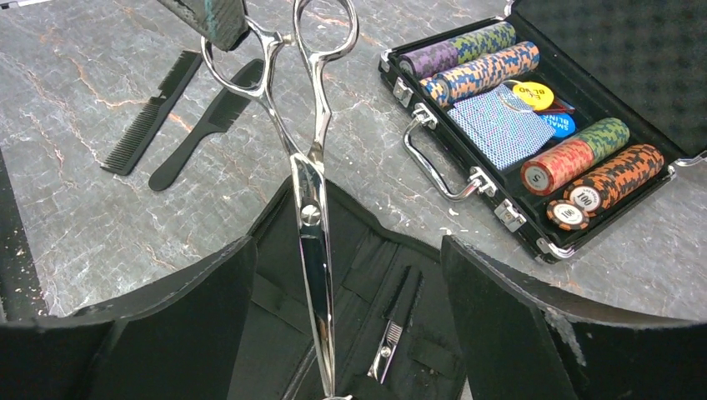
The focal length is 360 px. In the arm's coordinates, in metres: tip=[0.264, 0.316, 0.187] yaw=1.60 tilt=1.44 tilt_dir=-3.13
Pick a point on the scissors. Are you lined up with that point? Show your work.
Scissors: pixel (308, 203)
Spot straight below the gripper: (321, 332)
Error right in the image ≈ -0.018 m
Error up in the image ≈ 0.004 m
Image right, in the arm's axes = (cos(yaw), sin(yaw)) = (cos(1.60), sin(1.60)) = (-0.029, 1.000)
Image up, in the arm's axes = (-sin(yaw), cos(yaw)) = (-1.000, -0.029)
Move = error right × image right + error up × image up = -0.018 × (-0.029, 1.000) + 0.004 × (-1.000, -0.029) = (-0.003, -0.018) m
Target = tip + move = (0.264, 0.316) + (-0.003, -0.018) = (0.261, 0.298) m
Distance to move = √((-0.003)² + (-0.018)²) = 0.018 m
Lined up (within 0.02 m)? 0.018 < 0.02, so yes
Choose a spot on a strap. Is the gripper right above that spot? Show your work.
Strap: pixel (428, 353)
Spot straight below the gripper: (321, 332)
Error right in the image ≈ 0.085 m
Error up in the image ≈ -0.017 m
Image right, in the arm's axes = (cos(yaw), sin(yaw)) = (cos(1.60), sin(1.60)) = (-0.029, 1.000)
Image up, in the arm's axes = (-sin(yaw), cos(yaw)) = (-1.000, -0.029)
Move = error right × image right + error up × image up = 0.085 × (-0.029, 1.000) + (-0.017) × (-1.000, -0.029) = (0.015, 0.085) m
Target = tip + move = (0.264, 0.316) + (0.015, 0.085) = (0.279, 0.401) m
Distance to move = √(0.015² + 0.085²) = 0.086 m
Lined up (within 0.02 m)? 0.086 ≥ 0.02, so no
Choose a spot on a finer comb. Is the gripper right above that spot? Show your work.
Finer comb: pixel (118, 164)
Spot straight below the gripper: (321, 332)
Error right in the image ≈ -0.205 m
Error up in the image ≈ 0.150 m
Image right, in the arm's axes = (cos(yaw), sin(yaw)) = (cos(1.60), sin(1.60)) = (-0.029, 1.000)
Image up, in the arm's axes = (-sin(yaw), cos(yaw)) = (-1.000, -0.029)
Move = error right × image right + error up × image up = -0.205 × (-0.029, 1.000) + 0.150 × (-1.000, -0.029) = (-0.144, -0.209) m
Target = tip + move = (0.264, 0.316) + (-0.144, -0.209) = (0.120, 0.107) m
Distance to move = √((-0.144)² + (-0.209)²) = 0.254 m
Lined up (within 0.02 m)? 0.254 ≥ 0.02, so no
